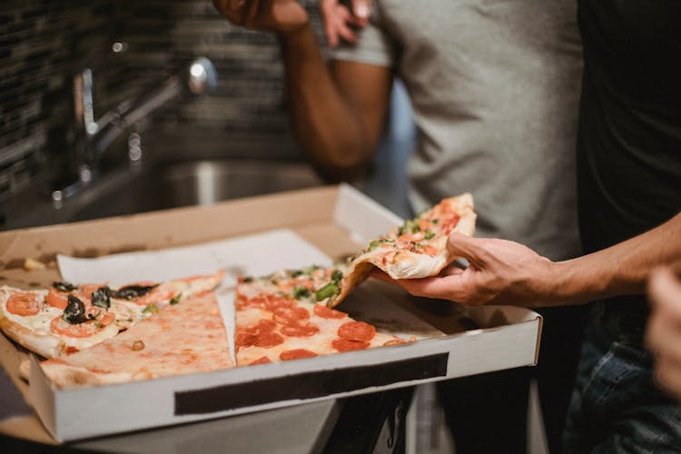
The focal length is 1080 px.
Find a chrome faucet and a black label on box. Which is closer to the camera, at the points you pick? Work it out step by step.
Chrome faucet: at (123, 117), depth ≈ 140.0 cm
Black label on box: at (309, 386), depth ≈ 89.6 cm
Comparison: 89.6 < 140.0
Closer: black label on box
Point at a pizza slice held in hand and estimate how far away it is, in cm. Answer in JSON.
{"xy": [410, 246], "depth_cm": 106.7}
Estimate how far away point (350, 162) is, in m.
1.430
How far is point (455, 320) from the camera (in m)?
1.074
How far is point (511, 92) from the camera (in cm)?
118.4
